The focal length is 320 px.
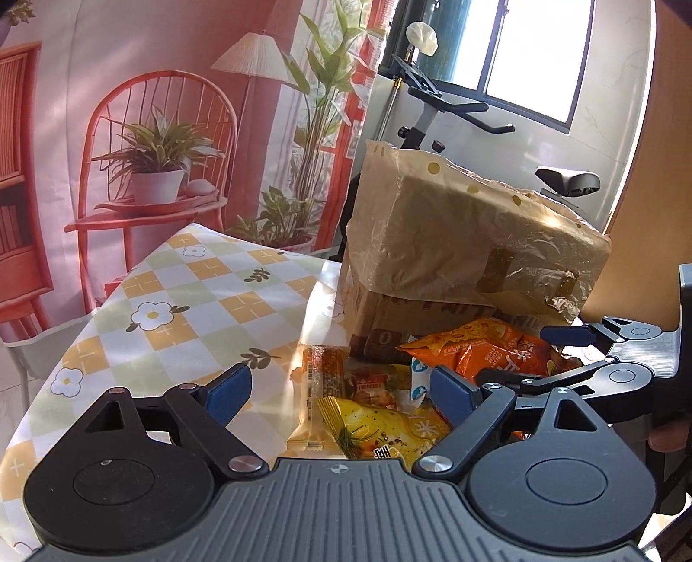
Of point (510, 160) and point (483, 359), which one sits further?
point (510, 160)

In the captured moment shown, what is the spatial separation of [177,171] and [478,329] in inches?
29.22

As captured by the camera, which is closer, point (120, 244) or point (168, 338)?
point (168, 338)

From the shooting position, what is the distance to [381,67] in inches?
51.64

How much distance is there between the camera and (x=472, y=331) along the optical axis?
25.5cm

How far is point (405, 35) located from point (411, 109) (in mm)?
482

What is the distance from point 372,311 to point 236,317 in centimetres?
16.9

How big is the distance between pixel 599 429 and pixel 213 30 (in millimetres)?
866

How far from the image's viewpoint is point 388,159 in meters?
0.277

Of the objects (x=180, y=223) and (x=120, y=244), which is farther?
(x=180, y=223)

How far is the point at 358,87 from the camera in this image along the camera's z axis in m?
0.934

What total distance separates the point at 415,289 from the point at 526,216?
5.19 inches

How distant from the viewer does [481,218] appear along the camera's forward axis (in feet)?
0.881

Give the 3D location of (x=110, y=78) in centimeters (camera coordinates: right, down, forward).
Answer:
(-47.6, -44.2, 42.5)

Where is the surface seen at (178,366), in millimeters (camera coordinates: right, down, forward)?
(-164, 75, 293)

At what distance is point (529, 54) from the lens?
3.359 feet

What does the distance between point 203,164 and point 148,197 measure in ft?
0.541

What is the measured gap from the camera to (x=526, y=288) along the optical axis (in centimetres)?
31.0

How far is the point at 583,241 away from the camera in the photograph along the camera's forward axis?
0.912ft

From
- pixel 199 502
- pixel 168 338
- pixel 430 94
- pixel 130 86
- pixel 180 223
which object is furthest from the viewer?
pixel 430 94

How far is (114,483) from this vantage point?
45 millimetres

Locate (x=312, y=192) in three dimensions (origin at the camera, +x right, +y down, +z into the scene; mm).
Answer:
(-95, -342, 1064)

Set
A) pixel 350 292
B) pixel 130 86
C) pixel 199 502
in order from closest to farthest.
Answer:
pixel 199 502 < pixel 350 292 < pixel 130 86
